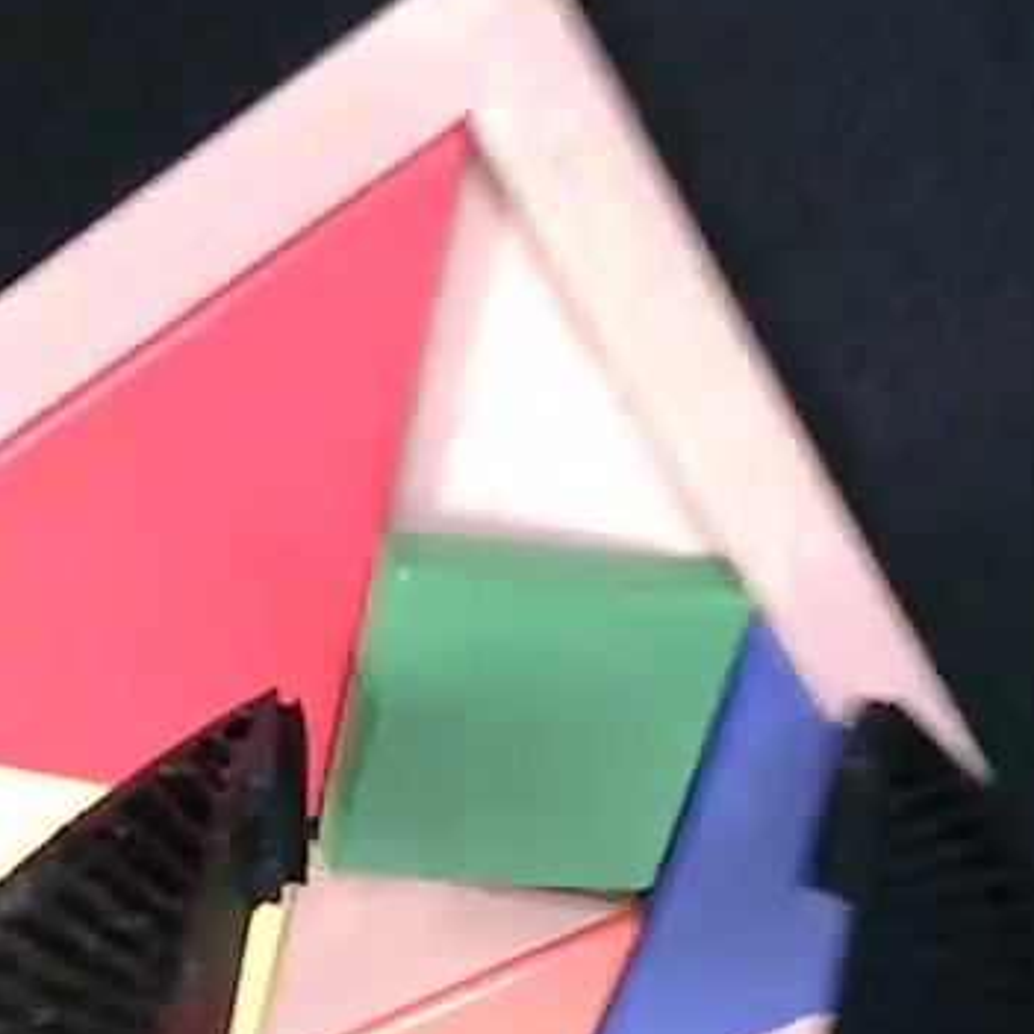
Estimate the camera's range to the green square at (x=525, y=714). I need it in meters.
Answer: 0.137 meters.
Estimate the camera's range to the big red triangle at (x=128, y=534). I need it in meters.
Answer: 0.133 meters.
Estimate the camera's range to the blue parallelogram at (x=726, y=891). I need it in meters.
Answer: 0.151 meters.
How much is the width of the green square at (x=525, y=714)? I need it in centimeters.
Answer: 3.8 centimeters.
